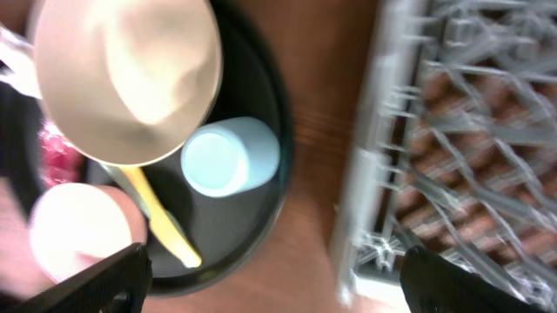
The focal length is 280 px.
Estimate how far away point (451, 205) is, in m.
0.262
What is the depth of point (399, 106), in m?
0.254
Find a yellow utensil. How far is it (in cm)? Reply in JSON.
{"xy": [165, 230], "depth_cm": 31.6}
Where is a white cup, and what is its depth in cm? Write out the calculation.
Position in the image: (231, 150)
Edge pixels: (219, 122), (241, 191)
Size in the image = sqrt((241 - 219)**2 + (191 - 122)**2) = 72 px
Physical size ~ 5.8 cm
Depth = focal length * physical size / size in the image = 280 * 5.8 / 72 = 22.6 cm
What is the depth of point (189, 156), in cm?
22.1
